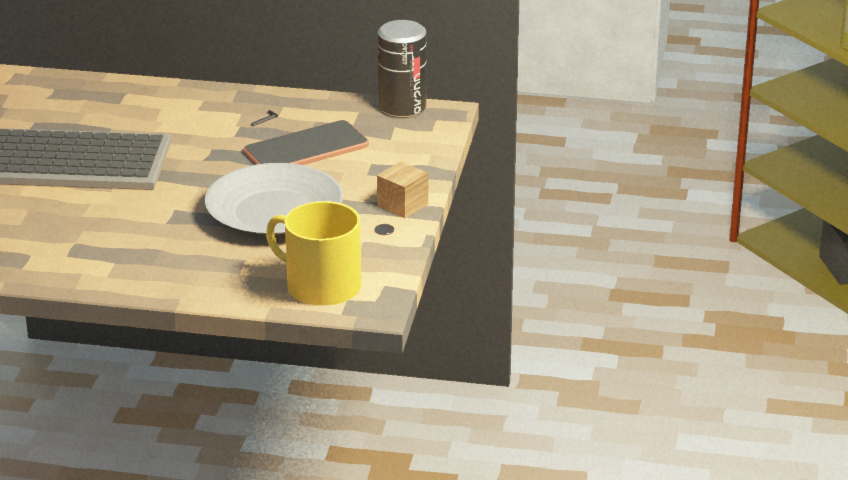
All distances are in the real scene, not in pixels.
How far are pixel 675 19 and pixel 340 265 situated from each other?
8.161 ft

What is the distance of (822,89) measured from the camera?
3875mm

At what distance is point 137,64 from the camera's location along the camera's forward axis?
3443mm

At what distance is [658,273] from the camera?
3951 mm

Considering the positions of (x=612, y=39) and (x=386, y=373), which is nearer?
(x=386, y=373)

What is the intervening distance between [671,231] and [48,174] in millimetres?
1606

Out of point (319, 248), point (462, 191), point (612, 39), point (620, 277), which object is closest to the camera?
point (319, 248)

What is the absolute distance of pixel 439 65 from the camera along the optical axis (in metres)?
3.347

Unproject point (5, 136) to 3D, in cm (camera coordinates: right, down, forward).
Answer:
(-56.4, -13.9, 287.8)

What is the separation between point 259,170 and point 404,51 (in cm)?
27.2

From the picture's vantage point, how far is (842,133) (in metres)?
3.734

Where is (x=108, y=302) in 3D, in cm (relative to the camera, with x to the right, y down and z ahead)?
(-37.8, 7.5, 256.1)

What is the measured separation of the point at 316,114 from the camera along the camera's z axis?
116.73 inches

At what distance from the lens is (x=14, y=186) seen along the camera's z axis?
110.13 inches

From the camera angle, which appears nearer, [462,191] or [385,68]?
[385,68]

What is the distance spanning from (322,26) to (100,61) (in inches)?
15.01

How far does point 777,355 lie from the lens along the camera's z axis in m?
3.725

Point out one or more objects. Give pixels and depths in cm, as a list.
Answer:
- mug (320,252): 251.5 cm
- phone (308,144): 287.5 cm
